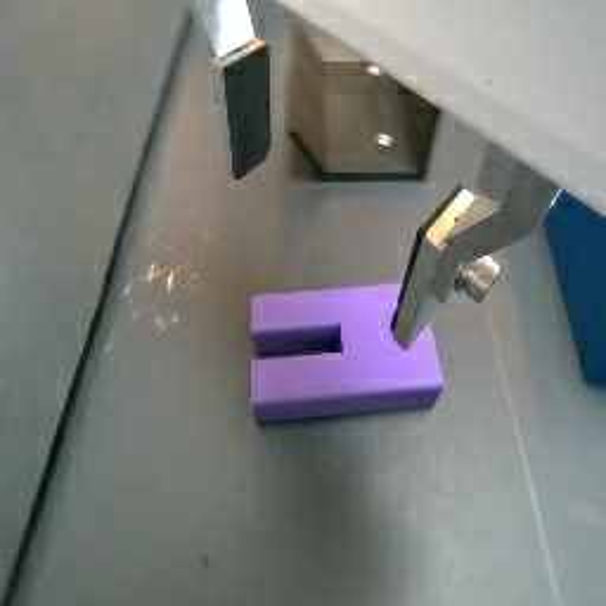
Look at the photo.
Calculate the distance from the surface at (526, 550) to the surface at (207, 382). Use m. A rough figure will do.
About 0.18 meters.
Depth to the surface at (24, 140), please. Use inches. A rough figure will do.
9 inches, roughly.
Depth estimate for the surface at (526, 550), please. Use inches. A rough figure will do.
That's 7 inches.
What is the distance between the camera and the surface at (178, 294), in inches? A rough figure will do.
10 inches, roughly.
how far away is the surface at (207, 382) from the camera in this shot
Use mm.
I'd say 219 millimeters.
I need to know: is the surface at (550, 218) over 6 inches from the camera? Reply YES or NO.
YES.
